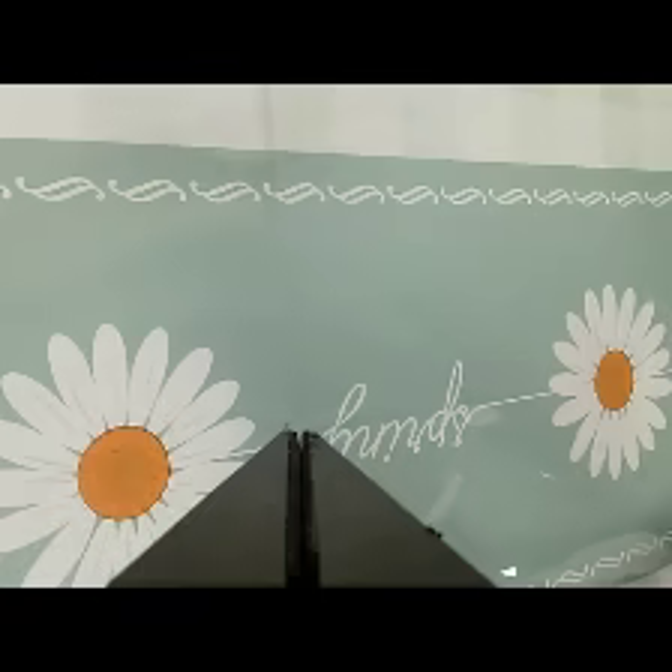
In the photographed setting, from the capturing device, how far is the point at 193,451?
0.308 m

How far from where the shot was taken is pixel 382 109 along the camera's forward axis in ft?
1.172

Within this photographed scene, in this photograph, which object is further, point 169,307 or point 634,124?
point 634,124

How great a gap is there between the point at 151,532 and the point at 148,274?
0.107 m

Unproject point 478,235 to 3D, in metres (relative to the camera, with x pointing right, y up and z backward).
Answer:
(0.090, 0.061, -0.393)

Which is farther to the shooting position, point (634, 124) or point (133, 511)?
point (634, 124)

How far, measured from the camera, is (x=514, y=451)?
0.411 m

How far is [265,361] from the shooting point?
32.5cm

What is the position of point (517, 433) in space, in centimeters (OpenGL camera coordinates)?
(11.7, -4.9, -41.2)

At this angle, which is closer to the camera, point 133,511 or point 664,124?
point 133,511

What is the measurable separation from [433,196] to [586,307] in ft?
0.443

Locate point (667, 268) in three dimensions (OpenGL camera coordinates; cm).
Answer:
(23.8, 5.3, -48.4)

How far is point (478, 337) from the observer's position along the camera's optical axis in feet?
1.294

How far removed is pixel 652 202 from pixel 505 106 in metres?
0.143

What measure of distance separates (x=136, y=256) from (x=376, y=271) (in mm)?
121

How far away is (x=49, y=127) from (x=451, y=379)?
9.03 inches

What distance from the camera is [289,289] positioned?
332mm

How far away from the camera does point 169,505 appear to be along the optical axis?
0.992 ft

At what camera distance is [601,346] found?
0.451 m

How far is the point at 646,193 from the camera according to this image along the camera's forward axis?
470mm

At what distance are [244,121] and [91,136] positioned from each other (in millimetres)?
69
